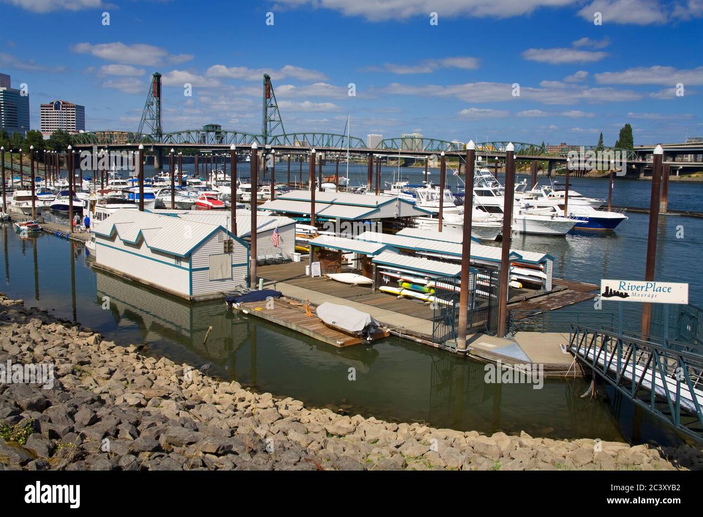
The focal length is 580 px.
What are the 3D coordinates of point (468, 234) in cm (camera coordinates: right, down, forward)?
(388, -79, 1919)

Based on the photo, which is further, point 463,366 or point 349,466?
point 463,366

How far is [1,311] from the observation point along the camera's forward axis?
2233 centimetres

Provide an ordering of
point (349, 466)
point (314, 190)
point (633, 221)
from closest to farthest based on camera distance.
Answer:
1. point (349, 466)
2. point (314, 190)
3. point (633, 221)

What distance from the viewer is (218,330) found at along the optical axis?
74.7ft

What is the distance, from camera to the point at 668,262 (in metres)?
41.3

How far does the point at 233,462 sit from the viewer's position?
1060 centimetres

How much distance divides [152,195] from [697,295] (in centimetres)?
5238

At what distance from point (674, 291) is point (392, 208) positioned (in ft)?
83.5

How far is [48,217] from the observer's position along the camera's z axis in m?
60.1

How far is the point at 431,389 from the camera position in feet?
56.8

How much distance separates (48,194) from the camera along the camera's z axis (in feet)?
221

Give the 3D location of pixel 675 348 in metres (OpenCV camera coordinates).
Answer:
(9.70, 2.69, 17.36)

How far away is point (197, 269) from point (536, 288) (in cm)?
1641

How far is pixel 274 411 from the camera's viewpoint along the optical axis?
14429mm

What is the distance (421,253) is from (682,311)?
44.3 feet

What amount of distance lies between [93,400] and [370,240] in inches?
700

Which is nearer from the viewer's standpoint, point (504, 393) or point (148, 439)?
point (148, 439)

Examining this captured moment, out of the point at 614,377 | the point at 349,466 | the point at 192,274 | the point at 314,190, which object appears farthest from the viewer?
the point at 314,190

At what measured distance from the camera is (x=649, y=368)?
47.5ft

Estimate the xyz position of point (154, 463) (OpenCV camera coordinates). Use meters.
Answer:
(-3.43, 3.59, 10.14)

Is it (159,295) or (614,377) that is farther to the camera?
(159,295)

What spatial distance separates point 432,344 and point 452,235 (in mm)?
12335
